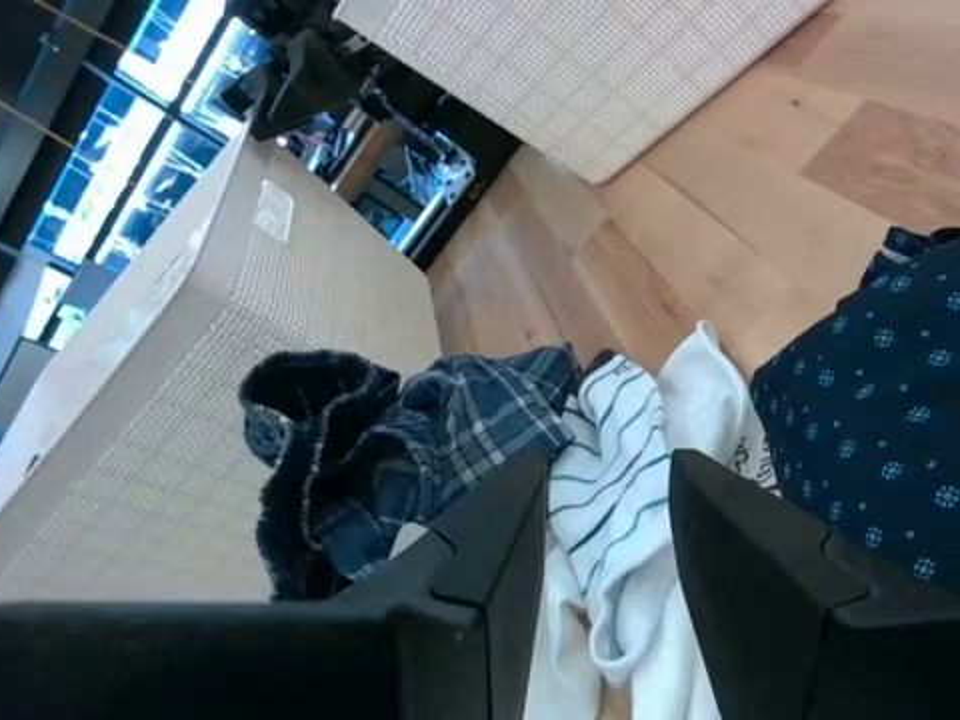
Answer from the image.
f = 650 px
If the camera-carrying gripper advances 110 mm, do the fingertips stop short of the point even with the blue plaid shirt near column 379, row 449?
A) Yes
B) No
Answer: A)
Gripper needs clearance from the blue plaid shirt near column 379, row 449. Right or left?
A) right
B) left
Answer: A)
